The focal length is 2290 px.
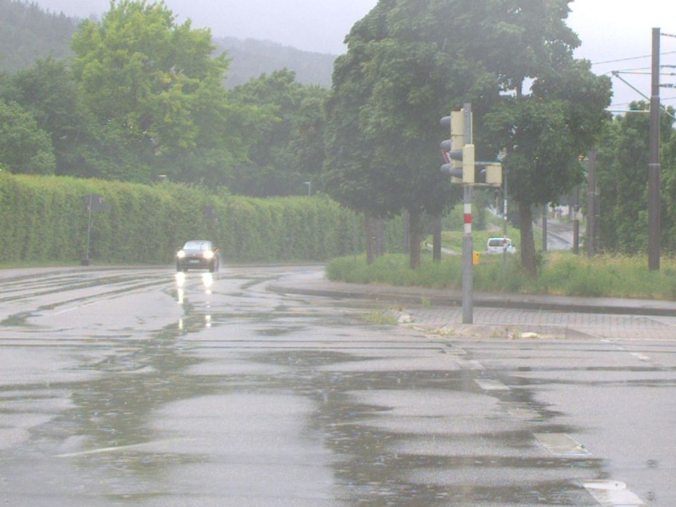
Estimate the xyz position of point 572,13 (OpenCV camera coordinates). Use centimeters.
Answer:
(540, -549, 5266)

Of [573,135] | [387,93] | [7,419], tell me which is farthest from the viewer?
[387,93]

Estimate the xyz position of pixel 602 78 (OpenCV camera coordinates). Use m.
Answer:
(6.12, -4.03, 53.09)

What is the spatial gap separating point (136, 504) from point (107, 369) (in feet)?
37.8

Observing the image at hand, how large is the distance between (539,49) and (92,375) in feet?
103

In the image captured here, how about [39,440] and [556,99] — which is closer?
[39,440]

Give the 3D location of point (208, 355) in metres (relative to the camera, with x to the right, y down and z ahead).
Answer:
(-1.48, 1.16, 26.13)

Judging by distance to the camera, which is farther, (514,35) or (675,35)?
(675,35)

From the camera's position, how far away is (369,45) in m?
64.4

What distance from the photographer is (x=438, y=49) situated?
52.8m

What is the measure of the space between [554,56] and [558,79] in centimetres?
367

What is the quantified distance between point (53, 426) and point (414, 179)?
1848 inches

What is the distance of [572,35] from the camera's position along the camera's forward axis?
176 feet

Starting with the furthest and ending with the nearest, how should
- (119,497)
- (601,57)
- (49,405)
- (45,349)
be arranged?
1. (601,57)
2. (45,349)
3. (49,405)
4. (119,497)

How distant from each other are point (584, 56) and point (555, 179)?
2993 mm

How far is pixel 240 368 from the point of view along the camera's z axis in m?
23.7

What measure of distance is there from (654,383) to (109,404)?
5.80 meters

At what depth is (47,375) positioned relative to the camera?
2239 cm

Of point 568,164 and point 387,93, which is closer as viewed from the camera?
point 568,164

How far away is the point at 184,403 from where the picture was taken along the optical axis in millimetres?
18985

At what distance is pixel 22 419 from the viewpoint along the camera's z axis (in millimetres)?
17385

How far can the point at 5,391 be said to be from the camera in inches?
798

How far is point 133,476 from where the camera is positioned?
45.1 ft
